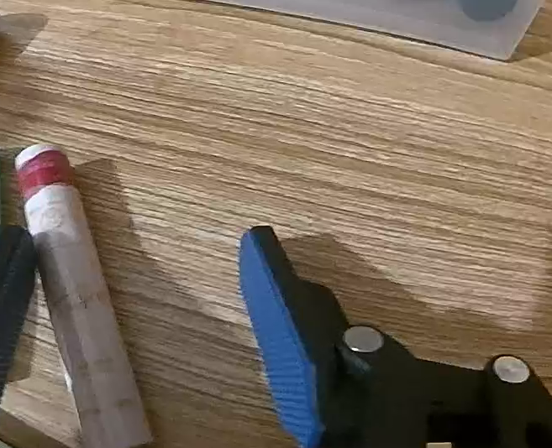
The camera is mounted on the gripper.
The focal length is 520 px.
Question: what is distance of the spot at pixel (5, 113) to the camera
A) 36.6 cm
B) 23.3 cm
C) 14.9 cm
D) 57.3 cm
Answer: C) 14.9 cm

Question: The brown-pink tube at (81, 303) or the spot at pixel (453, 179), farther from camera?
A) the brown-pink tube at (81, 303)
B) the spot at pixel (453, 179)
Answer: B) the spot at pixel (453, 179)

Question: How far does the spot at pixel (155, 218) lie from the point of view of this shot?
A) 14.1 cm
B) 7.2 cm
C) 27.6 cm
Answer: A) 14.1 cm

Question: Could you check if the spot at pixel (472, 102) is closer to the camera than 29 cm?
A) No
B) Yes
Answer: B) Yes

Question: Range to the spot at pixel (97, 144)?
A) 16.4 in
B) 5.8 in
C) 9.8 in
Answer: B) 5.8 in

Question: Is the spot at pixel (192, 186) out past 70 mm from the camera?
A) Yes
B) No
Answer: A) Yes

